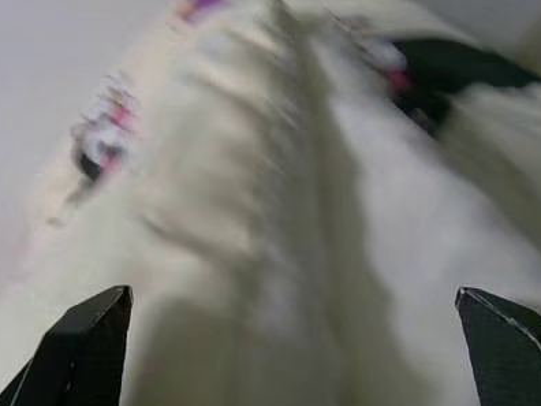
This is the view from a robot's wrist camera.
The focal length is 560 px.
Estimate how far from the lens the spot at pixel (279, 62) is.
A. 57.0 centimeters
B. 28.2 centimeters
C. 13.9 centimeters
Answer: B
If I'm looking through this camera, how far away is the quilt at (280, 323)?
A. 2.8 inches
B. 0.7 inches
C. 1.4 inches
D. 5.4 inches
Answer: D
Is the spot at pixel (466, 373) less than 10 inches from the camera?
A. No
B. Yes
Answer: B
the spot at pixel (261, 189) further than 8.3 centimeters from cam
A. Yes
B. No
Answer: A
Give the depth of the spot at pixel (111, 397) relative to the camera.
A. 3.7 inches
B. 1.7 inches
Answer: A
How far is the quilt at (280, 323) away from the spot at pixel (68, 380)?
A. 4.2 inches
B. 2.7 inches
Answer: B
